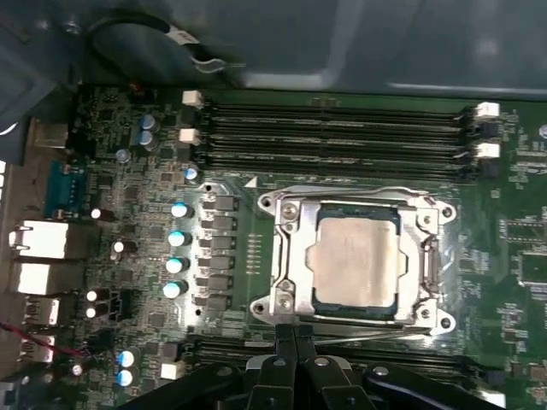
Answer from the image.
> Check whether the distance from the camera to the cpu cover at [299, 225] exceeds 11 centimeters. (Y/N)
Y
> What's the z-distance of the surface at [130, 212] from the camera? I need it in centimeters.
The camera is 18.4 centimeters from the surface at [130, 212].
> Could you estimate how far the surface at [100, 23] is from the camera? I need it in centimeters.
13.2 centimeters.
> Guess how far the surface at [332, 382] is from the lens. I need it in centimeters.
The surface at [332, 382] sits about 10.2 centimeters away.
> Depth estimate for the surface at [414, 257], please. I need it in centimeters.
Roughly 16.7 centimeters.
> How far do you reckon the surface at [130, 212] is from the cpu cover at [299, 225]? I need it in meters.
About 0.092 meters, straight-line.
